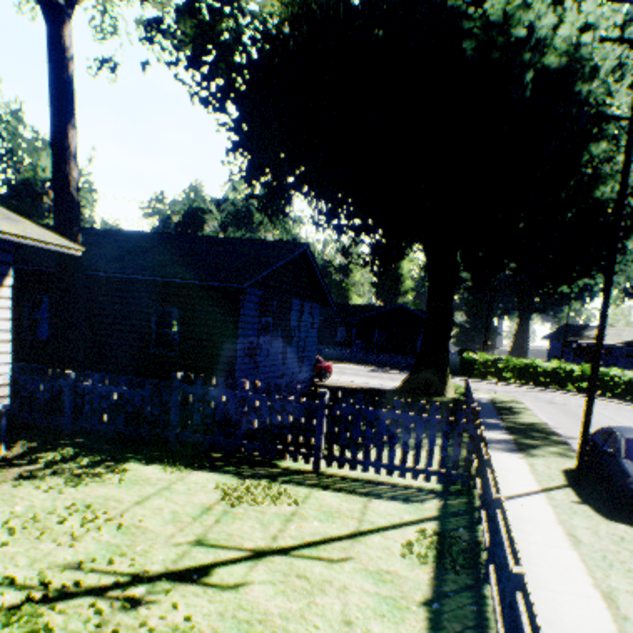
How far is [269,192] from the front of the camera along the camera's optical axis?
31474 millimetres

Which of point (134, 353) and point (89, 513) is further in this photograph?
point (134, 353)

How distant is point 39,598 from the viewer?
19.5 feet

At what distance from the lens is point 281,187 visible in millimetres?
31114

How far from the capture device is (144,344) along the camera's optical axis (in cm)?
1872

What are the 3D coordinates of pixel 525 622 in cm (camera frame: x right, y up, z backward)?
(178, -261, -410)

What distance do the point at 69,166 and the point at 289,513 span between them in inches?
473

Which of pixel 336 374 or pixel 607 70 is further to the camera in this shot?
pixel 336 374

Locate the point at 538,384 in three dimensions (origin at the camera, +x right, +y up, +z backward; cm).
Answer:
(1987, -634, -4604)

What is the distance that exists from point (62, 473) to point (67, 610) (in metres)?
5.34

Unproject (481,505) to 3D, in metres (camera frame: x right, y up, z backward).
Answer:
(3.13, -3.59, -9.47)

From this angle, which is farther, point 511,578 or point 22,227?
point 22,227

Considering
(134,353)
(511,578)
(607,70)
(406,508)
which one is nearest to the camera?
(511,578)

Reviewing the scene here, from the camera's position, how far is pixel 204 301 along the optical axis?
18.2 meters

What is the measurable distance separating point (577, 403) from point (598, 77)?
20376mm

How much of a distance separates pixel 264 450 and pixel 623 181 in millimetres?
10685

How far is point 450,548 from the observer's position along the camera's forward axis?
8157 millimetres

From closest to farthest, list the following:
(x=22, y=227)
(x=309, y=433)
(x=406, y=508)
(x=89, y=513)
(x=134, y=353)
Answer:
(x=89, y=513)
(x=406, y=508)
(x=22, y=227)
(x=309, y=433)
(x=134, y=353)

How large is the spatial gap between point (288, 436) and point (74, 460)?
4701 mm

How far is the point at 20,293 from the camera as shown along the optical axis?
20.0 m

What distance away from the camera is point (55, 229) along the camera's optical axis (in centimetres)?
1617

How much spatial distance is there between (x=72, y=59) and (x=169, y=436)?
10829 mm

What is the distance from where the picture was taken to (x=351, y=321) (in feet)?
214
